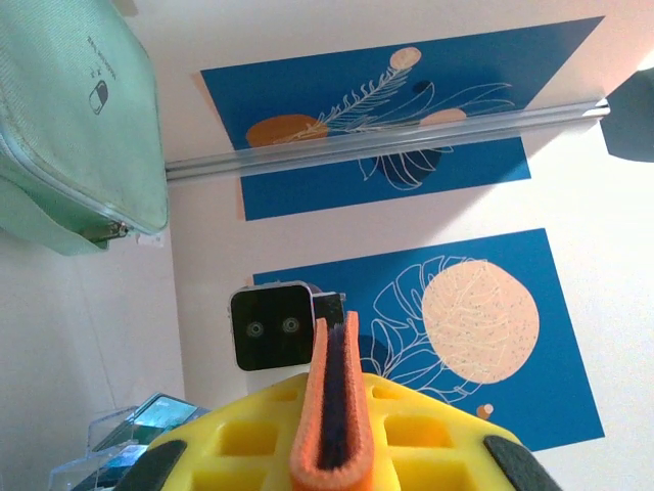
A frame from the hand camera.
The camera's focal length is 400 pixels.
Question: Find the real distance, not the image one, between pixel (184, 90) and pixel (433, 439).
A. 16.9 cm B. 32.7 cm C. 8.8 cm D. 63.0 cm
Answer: D

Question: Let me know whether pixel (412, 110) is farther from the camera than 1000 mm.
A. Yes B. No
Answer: B

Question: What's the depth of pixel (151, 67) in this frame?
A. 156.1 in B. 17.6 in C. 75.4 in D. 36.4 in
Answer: B

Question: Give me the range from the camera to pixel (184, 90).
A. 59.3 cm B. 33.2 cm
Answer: A

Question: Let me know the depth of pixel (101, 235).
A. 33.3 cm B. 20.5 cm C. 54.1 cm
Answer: A

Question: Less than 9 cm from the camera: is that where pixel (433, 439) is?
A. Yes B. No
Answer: A

